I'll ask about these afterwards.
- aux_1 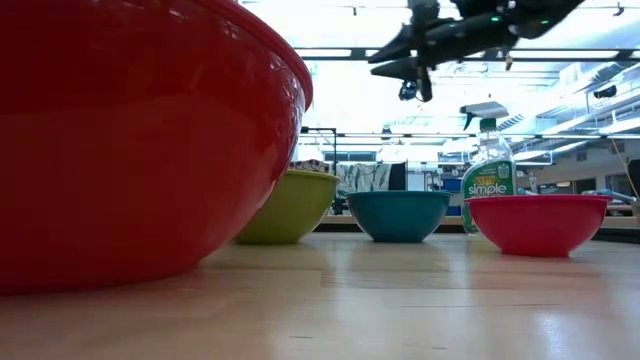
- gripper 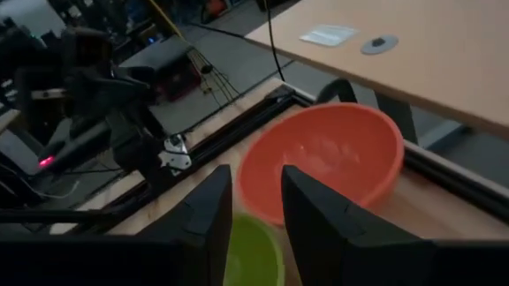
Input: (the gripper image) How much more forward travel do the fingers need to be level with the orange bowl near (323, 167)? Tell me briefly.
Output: Looks like 29 centimetres.
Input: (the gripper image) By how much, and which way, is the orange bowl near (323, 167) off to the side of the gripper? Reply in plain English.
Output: 14 centimetres to the right to line up with the orange bowl near (323, 167).
